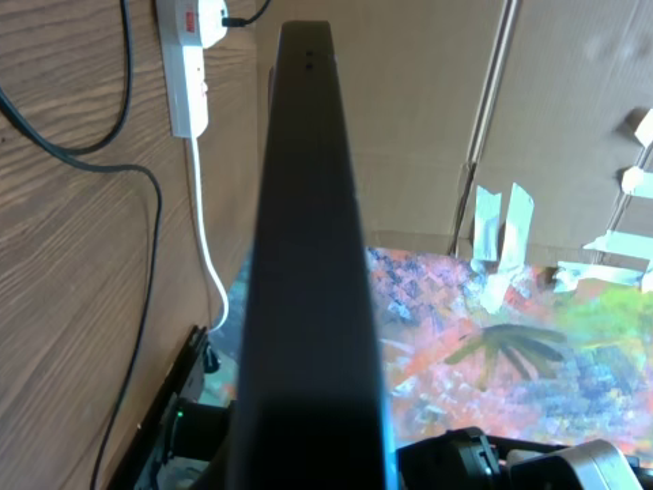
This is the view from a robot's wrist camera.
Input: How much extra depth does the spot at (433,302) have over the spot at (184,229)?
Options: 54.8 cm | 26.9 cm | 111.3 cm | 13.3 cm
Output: 54.8 cm
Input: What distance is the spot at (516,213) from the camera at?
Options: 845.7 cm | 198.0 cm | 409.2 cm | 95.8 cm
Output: 95.8 cm
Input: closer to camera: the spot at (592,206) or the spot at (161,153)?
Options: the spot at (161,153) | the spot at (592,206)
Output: the spot at (161,153)
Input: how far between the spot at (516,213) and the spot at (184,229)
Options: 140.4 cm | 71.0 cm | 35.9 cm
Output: 71.0 cm
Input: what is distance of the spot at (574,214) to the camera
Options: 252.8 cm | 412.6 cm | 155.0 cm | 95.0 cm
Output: 95.0 cm
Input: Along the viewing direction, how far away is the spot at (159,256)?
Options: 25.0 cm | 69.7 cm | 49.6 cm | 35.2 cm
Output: 49.6 cm
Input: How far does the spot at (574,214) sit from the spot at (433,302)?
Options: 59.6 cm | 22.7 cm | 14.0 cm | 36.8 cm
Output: 36.8 cm
